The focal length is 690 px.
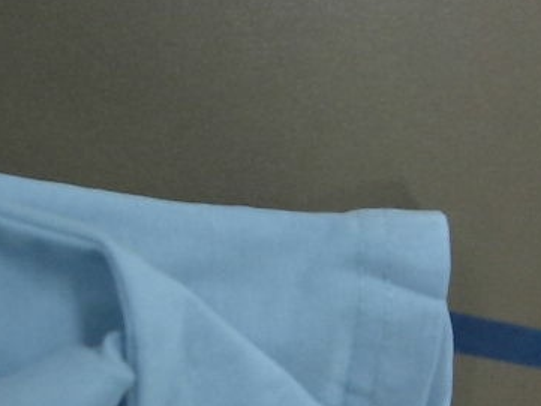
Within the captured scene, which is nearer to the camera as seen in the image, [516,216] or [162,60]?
[162,60]

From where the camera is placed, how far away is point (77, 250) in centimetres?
14.2

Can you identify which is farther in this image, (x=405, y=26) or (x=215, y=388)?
(x=405, y=26)

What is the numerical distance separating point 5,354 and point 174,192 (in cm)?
5.0

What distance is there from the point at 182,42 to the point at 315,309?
0.07 meters

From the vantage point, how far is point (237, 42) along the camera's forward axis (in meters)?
0.16

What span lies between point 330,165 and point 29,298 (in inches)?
2.95

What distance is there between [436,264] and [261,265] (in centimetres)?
3.9

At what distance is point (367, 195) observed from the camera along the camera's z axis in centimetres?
16.9

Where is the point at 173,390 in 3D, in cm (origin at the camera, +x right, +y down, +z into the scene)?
(-2.0, 3.8, 14.0)

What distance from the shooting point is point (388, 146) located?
0.559ft

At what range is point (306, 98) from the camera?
16.5cm

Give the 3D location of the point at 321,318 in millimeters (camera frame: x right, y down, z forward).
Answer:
(11, 25, 154)

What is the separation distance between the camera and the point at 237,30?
161mm

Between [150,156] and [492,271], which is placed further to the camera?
[492,271]

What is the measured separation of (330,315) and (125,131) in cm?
6.1

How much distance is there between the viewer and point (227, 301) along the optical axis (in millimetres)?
150

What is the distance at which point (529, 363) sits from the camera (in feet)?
0.59

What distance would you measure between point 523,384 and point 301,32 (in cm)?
10.4

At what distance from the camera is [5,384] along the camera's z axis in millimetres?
131

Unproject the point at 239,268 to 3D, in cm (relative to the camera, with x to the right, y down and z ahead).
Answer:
(-0.7, 1.4, 15.1)
